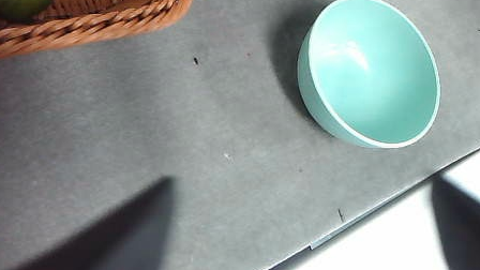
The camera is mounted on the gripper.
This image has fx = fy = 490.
Q: distance camera the teal bowl near (372, 72)
In centimeters, please. No need to be exact. Don't use digits.
A: Forty-two centimetres
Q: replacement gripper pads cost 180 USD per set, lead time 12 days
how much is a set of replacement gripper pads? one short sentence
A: A set of replacement gripper pads costs 180 USD.
Q: Which way is the teal bowl near (372, 72), left or right of the gripper jaws?
A: Right
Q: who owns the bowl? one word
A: Unknown
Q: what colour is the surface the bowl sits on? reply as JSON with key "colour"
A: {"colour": "grey"}
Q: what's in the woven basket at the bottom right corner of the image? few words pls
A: Basket is top left, not bottom right
